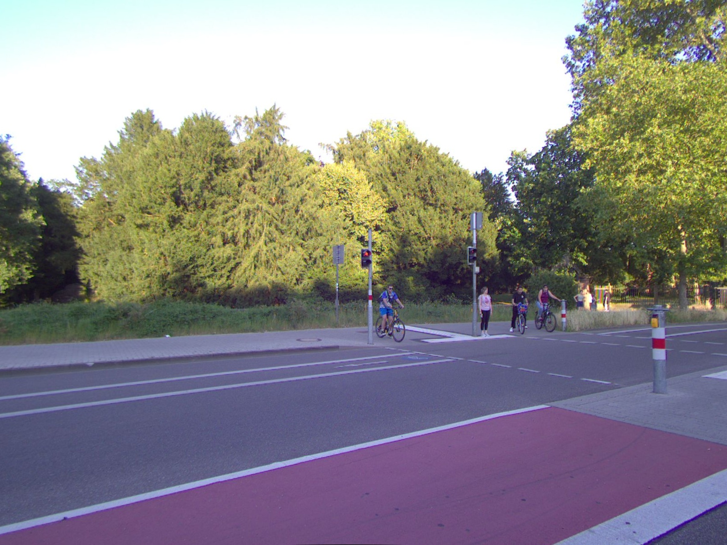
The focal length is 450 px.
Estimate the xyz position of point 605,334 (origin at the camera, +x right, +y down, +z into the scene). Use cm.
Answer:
(816, 201, 1541)

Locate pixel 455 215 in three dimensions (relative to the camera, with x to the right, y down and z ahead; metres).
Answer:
(7.84, -4.62, 38.31)

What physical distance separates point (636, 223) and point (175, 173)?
30.4 meters

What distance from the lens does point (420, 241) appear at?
39.1 meters

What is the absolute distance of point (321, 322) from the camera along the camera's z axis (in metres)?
18.1

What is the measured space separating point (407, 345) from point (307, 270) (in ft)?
73.0

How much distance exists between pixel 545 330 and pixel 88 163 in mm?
41286

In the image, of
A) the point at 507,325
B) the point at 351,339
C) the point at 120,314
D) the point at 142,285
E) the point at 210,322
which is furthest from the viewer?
the point at 142,285

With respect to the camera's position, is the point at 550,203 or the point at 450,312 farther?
the point at 550,203

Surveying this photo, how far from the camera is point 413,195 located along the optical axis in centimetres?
4137

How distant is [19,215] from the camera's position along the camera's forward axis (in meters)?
34.6

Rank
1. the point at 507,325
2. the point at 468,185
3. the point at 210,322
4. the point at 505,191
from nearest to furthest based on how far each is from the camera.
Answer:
the point at 210,322, the point at 507,325, the point at 468,185, the point at 505,191

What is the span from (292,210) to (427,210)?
11.4m

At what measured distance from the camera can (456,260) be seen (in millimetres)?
41867

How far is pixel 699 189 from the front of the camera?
2368 centimetres

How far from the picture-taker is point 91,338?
13480 millimetres

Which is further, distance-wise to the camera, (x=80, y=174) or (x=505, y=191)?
(x=505, y=191)

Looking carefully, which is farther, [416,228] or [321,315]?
[416,228]

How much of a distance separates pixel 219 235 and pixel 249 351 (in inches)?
1023

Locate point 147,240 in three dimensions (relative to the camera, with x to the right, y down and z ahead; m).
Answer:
(-14.62, -2.09, 29.81)

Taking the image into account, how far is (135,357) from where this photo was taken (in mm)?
10014

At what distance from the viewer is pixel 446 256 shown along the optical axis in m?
37.2

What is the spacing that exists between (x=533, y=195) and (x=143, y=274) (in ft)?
130
